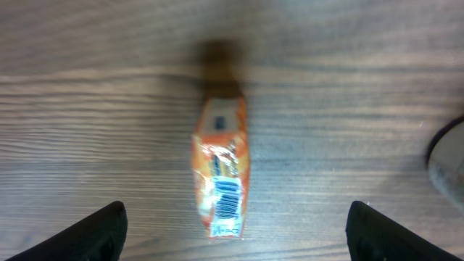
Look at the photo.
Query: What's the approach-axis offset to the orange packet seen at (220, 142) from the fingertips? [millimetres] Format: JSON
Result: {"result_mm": 28}
